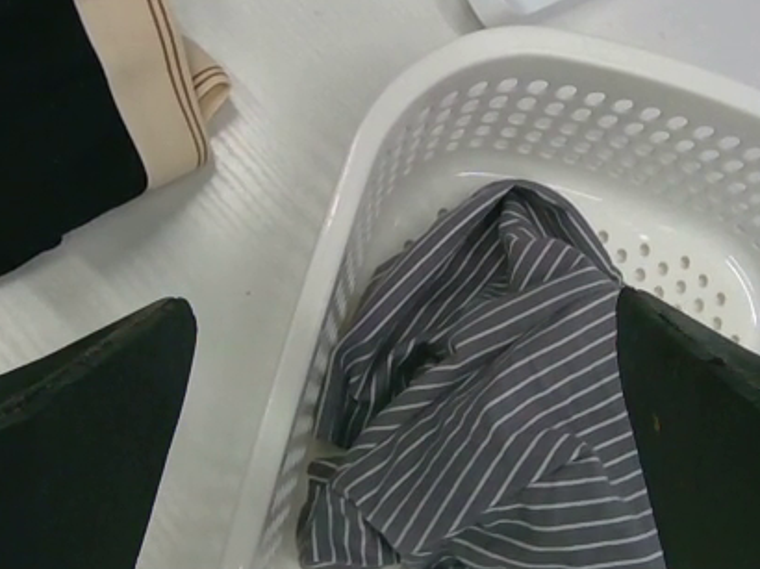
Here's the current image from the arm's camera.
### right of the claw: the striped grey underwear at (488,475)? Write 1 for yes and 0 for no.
1

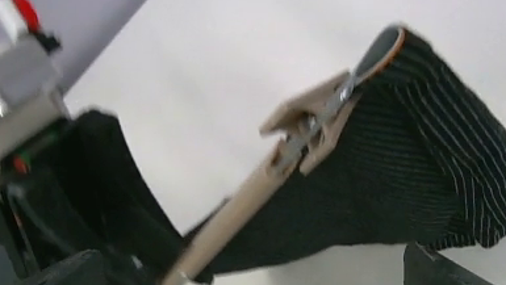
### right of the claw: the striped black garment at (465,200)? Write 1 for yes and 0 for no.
1

